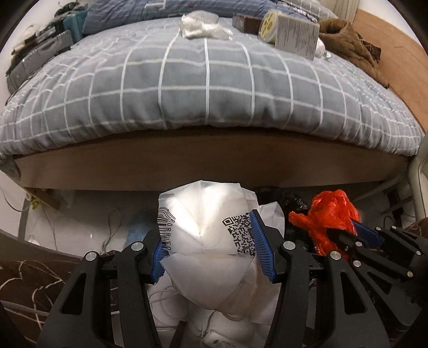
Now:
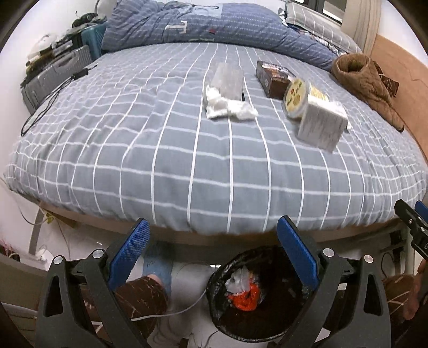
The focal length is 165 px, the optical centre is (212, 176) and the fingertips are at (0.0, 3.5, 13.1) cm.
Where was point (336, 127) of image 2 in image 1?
[309, 33]
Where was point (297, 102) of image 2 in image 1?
[270, 27]
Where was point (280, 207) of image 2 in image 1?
[267, 86]
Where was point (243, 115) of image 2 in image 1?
[217, 31]
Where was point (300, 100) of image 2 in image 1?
[273, 24]
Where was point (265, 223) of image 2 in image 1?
[253, 102]
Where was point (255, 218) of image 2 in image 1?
[240, 93]
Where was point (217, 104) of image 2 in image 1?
[193, 26]
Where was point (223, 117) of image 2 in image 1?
[199, 37]
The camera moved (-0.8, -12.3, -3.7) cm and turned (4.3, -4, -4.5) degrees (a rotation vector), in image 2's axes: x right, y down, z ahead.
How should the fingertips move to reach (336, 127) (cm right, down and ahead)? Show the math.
Match in image 1: (309, 33)
Lens distortion: too large to triangulate
Depth by eye ~ 18.8 cm
Right of the camera ~ 18.6 cm
Down from the camera ~ -7.4 cm
From the fingertips = (right, down, depth) - fingertips = (18.6, -7.4, 18.8) - (0.0, 3.5, 13.1) = (18.6, -10.9, 5.7) cm
Between the fingers? no
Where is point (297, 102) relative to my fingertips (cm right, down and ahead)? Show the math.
Match in image 1: (270, 27)
Lens distortion: too large to triangulate
Depth by eye ~ 24.8 cm
Right of the camera ~ 15.3 cm
Down from the camera ~ -13.3 cm
From the fingertips = (right, down, depth) - fingertips = (15.3, -13.3, 24.8) - (0.0, 3.5, 13.1) = (15.3, -16.8, 11.7) cm
Between the fingers? no
